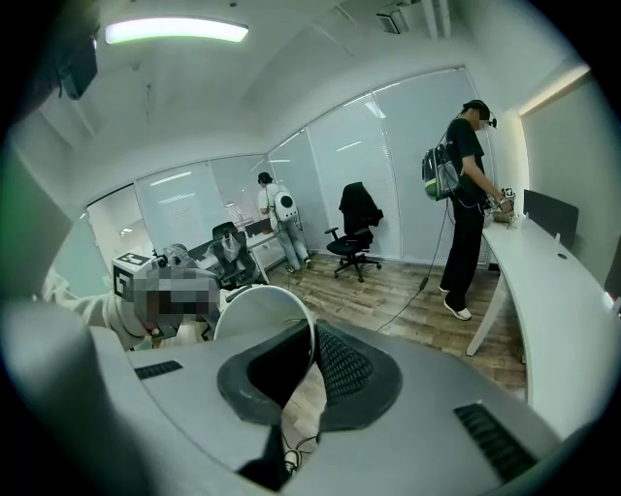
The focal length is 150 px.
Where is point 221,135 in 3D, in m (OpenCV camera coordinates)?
(-1.594, -1.979, 1.902)

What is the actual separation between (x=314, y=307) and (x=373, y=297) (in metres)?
0.648

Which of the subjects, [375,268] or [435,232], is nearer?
[435,232]

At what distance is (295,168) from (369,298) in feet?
7.798

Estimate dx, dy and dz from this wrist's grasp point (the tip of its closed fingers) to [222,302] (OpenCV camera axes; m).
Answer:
(-0.813, 0.427, 1.045)

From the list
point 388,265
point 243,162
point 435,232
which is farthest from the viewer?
point 243,162

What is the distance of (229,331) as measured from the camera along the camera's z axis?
0.111 m

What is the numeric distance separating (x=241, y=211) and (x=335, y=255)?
1.873 metres

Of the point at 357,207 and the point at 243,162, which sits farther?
the point at 243,162

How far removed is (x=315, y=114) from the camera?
1713 mm

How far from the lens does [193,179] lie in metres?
1.775

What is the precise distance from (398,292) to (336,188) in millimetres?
1647

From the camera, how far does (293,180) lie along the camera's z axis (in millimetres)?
2552

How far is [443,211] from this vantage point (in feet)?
4.336

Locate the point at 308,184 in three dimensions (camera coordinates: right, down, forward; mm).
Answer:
(-103, -1120, 2402)

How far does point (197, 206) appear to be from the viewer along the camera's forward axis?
73.84 inches

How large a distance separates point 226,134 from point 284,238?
2179mm

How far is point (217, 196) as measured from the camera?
2082 mm

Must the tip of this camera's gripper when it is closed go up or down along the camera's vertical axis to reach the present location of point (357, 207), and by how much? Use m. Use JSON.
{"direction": "up", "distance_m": 0.596}

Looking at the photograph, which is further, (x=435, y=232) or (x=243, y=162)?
(x=243, y=162)

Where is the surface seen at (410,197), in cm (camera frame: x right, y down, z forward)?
(115.4, -62.5, 151.1)

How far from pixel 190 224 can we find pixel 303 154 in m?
2.106

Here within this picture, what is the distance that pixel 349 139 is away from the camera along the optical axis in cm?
164.5

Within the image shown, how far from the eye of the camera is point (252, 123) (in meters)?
2.242

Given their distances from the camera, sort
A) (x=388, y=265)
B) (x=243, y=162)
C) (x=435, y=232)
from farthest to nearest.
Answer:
(x=243, y=162) > (x=388, y=265) > (x=435, y=232)

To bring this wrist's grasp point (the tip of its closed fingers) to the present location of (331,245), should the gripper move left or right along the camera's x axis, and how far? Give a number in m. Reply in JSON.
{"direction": "right", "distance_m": 0.242}

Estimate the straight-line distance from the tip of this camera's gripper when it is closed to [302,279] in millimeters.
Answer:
2149
